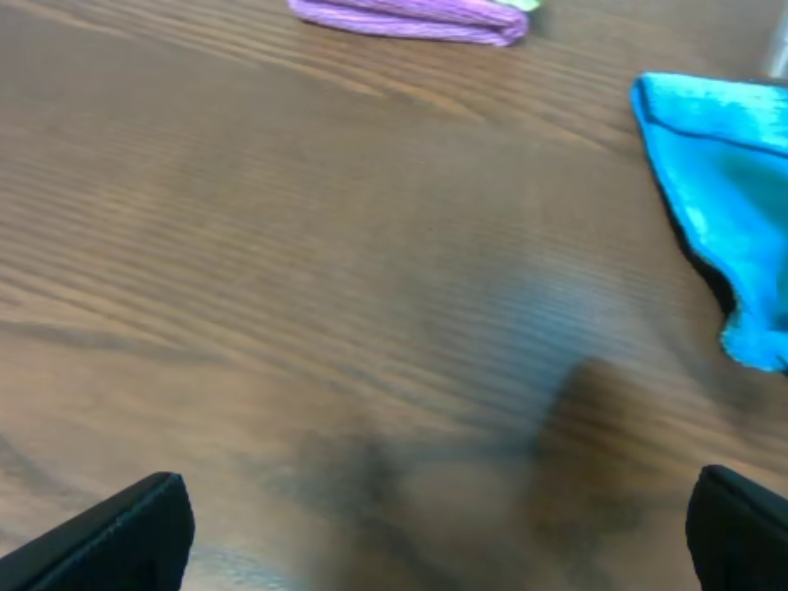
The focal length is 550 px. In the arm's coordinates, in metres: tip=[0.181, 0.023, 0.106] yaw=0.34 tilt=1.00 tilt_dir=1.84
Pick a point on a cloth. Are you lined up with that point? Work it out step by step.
Cloth: at (756, 149)
Where the gripper would land if lowered straight down: (390, 566)
Offset right in the image ≈ 0.201 m
Offset up in the image ≈ 0.218 m
Image right, in the arm's axes = (cos(yaw), sin(yaw)) = (cos(0.34), sin(0.34)) = (0.943, 0.333)
Image up, in the arm's axes = (-sin(yaw), cos(yaw)) = (-0.333, 0.943)
Move = offset right × image right + offset up × image up = 0.201 × (0.943, 0.333) + 0.218 × (-0.333, 0.943) = (0.117, 0.273) m
Goal = tip + move = (0.181, 0.023) + (0.117, 0.273) = (0.298, 0.296) m
Distance to move = √(0.117² + 0.273²) = 0.297 m
Lined up (within 0.02 m)? 0.297 ≥ 0.02, so no
